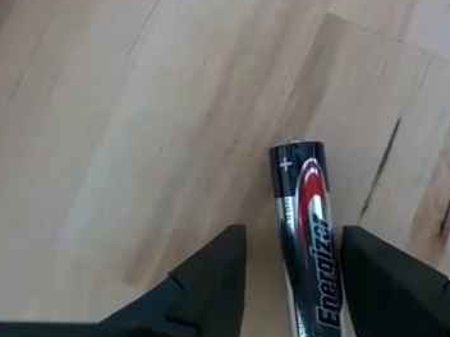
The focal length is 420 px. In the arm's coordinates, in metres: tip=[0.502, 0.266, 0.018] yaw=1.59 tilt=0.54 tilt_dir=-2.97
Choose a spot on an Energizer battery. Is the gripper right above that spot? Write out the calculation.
Energizer battery: pixel (307, 243)
Going straight down, the gripper lands at: (296, 248)
Offset right in the image ≈ 0.003 m
Offset up in the image ≈ 0.001 m
Image right, in the arm's axes = (cos(yaw), sin(yaw)) = (cos(1.59), sin(1.59)) = (-0.019, 1.000)
Image up, in the arm's axes = (-sin(yaw), cos(yaw)) = (-1.000, -0.019)
Move = offset right · image right + offset up · image up = 0.003 · (-0.019, 1.000) + 0.001 · (-1.000, -0.019) = (-0.001, 0.003) m
New position = tip + move = (0.502, 0.266) + (-0.001, 0.003) = (0.501, 0.269) m
Distance to move = √((-0.001)² + 0.003²) = 0.003 m
Lined up (within 0.02 m)? 0.003 < 0.02, so yes
